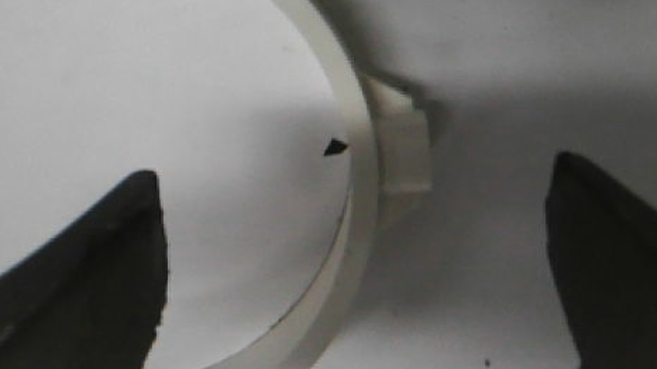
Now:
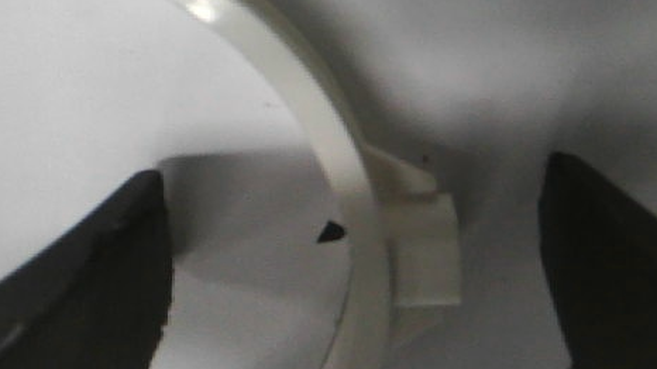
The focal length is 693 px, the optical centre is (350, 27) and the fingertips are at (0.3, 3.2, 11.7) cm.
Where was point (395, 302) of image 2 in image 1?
[382, 190]
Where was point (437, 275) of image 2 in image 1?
[416, 166]
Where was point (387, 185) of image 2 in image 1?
[378, 103]
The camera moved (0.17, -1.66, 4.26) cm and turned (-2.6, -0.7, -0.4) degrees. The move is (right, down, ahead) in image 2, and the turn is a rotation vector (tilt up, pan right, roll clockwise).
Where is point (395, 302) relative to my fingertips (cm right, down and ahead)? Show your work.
Same point in image 1: (382, 190)
Lens distortion: small
With the camera's turn undone = (382, 190) rotated by (2.6, 0.7, 0.4) degrees = (389, 157)
Disparity in y = 157 - 302 = -145 px
Pixels from centre = 157 - 27 = 130 px
Depth = (focal length × move down - pixels from centre × move ahead) / disparity = (693 × (-1.66) - 130 × 4.26) / (-145) = (-1150.38 - 553.8) / (-145) = -1704.18 / (-145) = 11.8 cm
Right of the camera = (x - centre x) × depth / focal length = (395 - 350) × 11.8 / 693 = 0.8 cm
Down from the camera = (y - centre y) × depth / focal length = (302 - 27) × 11.8 / 693 = 4.7 cm
From the fingertips = (right, down, depth) - fingertips = (0.8, 4.7, 11.8) - (0.3, 3.2, 11.7) = (0.5, 1.5, 0.1) cm
Is that point where the fingertips would close? maybe
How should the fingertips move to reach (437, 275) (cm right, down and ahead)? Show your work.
Same point in image 1: (416, 166)
Lens distortion: small
With the camera's turn undone = (416, 166) rotated by (2.6, 0.7, 0.4) degrees = (423, 134)
Disparity in y = 134 - 275 = -141 px
Pixels from centre = 134 - 27 = 107 px
Depth = (focal length × move down - pixels from centre × move ahead) / disparity = (693 × (-1.66) - 107 × 4.26) / (-141) = (-1150.38 - 455.82) / (-141) = -1606.2 / (-141) = 11.4 cm
Right of the camera = (x - centre x) × depth / focal length = (437 - 350) × 11.4 / 693 = 1.4 cm
Down from the camera = (y - centre y) × depth / focal length = (275 - 27) × 11.4 / 693 = 4.1 cm
From the fingertips = (right, down, depth) - fingertips = (1.4, 4.1, 11.4) - (0.3, 3.2, 11.7) = (1.1, 0.9, -0.3) cm
Is that point where the fingertips would close? yes
